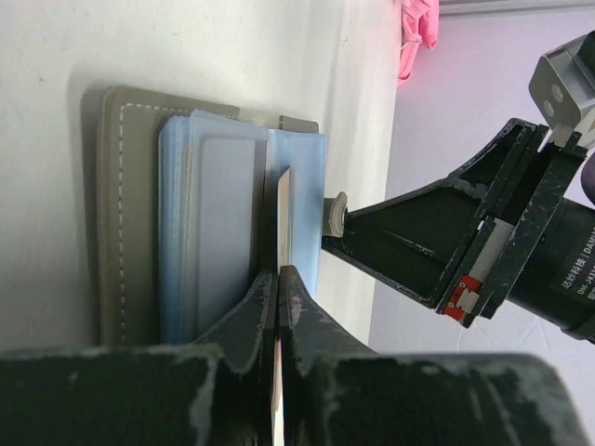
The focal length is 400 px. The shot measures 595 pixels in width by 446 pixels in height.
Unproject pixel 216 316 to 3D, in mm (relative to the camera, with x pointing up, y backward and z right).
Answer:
(-29, -122, -25)

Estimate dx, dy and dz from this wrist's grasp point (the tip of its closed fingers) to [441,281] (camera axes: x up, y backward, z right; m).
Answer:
(-0.008, -0.037, 0.073)

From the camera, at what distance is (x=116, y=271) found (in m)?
0.089

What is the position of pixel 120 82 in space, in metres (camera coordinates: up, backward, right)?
(0.031, -0.086, -0.039)

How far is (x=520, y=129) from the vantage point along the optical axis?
19.2 centimetres

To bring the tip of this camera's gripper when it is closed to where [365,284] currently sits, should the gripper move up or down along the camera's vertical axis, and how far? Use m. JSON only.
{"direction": "down", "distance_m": 0.059}

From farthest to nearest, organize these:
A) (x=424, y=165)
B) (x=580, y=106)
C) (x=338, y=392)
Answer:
(x=424, y=165), (x=580, y=106), (x=338, y=392)

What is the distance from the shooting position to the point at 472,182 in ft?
0.655

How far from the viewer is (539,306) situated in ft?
0.606

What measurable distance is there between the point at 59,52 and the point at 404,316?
637 mm

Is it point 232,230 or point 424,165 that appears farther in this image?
point 424,165

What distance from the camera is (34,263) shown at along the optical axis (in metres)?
0.069

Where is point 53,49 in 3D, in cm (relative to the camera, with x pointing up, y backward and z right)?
(3.1, -7.0, -4.4)

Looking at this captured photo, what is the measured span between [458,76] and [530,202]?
61.9 centimetres

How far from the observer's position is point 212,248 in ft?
0.390

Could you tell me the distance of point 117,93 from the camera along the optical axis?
8.2cm

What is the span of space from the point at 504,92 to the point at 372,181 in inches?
14.23

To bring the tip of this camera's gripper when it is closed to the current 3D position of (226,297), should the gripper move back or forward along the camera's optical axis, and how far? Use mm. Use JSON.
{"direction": "back", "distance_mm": 21}

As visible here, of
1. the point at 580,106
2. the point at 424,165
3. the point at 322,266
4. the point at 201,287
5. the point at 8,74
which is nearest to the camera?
the point at 8,74

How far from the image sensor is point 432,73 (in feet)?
2.383

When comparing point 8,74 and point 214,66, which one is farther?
point 214,66

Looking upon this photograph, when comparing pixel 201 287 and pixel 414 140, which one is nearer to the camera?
pixel 201 287

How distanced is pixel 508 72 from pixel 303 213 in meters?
0.654

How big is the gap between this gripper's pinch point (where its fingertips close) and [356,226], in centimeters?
8.2

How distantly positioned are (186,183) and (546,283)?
16.0 cm

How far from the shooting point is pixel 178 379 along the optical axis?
3.3 cm
